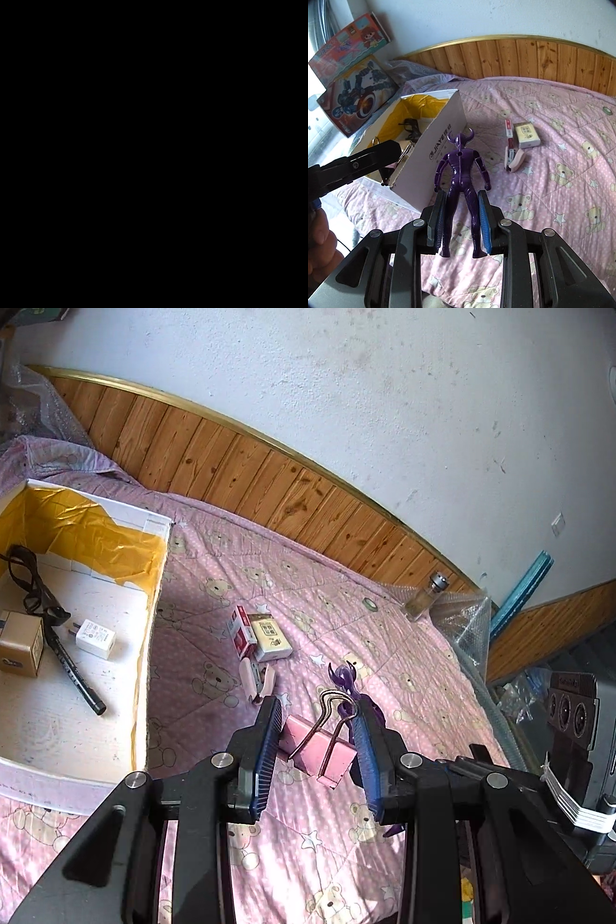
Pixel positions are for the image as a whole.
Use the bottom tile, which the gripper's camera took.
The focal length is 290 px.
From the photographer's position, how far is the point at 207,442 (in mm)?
561

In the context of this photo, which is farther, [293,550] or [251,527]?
[293,550]

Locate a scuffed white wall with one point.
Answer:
(363, 379)

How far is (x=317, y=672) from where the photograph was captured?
46.6 centimetres

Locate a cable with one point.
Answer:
[26,578]

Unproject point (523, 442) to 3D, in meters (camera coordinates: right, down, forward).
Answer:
(0.701, -0.584, 0.636)

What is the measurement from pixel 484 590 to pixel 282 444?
946 mm

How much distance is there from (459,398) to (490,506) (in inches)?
15.34

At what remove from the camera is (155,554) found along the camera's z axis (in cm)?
33.6

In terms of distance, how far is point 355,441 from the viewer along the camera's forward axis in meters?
0.626

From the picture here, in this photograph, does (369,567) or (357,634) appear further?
(369,567)

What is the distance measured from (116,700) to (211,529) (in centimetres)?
46.2

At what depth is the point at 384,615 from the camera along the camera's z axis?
31.97 inches

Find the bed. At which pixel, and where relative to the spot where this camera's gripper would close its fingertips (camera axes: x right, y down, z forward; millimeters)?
(411, 649), offset (277, 50, 626)

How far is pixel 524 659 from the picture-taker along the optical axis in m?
1.561

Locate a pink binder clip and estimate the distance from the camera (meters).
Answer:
[321, 748], 0.110 meters

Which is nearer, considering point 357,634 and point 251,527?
point 357,634

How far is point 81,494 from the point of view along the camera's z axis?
24.7cm

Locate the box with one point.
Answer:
[145,649]

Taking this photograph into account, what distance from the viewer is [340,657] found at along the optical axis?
20.92 inches

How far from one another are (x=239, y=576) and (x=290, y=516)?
27.6cm

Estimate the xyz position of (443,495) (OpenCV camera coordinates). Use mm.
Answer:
(404, -367, 753)
